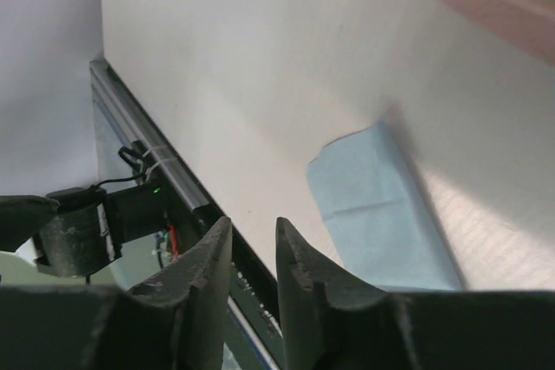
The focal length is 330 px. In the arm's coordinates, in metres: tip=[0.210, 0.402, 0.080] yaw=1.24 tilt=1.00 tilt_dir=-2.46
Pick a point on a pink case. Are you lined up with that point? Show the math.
Pink case: pixel (539, 23)
Spot straight below the gripper: (353, 183)
Gap right in the image: about 0.063 m
Gap up in the image: about 0.082 m
Image right, in the arm's axes = (cos(yaw), sin(yaw)) = (cos(1.24), sin(1.24)) = (0.325, 0.946)
Image up, in the arm's axes = (-sin(yaw), cos(yaw)) = (-0.946, 0.325)
Move = gap right * image right + gap up * image up = 0.063 * (0.325, 0.946) + 0.082 * (-0.946, 0.325) = (-0.057, 0.086) m
Target = tip + move = (0.210, 0.402) + (-0.057, 0.086) = (0.153, 0.488) m
Length of the move = sqrt((-0.057)^2 + 0.086^2) = 0.103 m
Lined up (within 0.02 m)? 0.103 >= 0.02, so no
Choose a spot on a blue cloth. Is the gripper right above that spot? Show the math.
Blue cloth: pixel (380, 225)
Spot straight below the gripper: (353, 183)
Gap right in the image: about 0.021 m
Gap up in the image: about -0.018 m
Image right, in the arm's axes = (cos(yaw), sin(yaw)) = (cos(1.24), sin(1.24)) = (0.325, 0.946)
Image up, in the arm's axes = (-sin(yaw), cos(yaw)) = (-0.946, 0.325)
Move = gap right * image right + gap up * image up = 0.021 * (0.325, 0.946) + (-0.018) * (-0.946, 0.325) = (0.024, 0.014) m
Target = tip + move = (0.210, 0.402) + (0.024, 0.014) = (0.234, 0.416) m
Length of the move = sqrt(0.024^2 + 0.014^2) = 0.028 m
Lined up (within 0.02 m)? 0.028 >= 0.02, so no
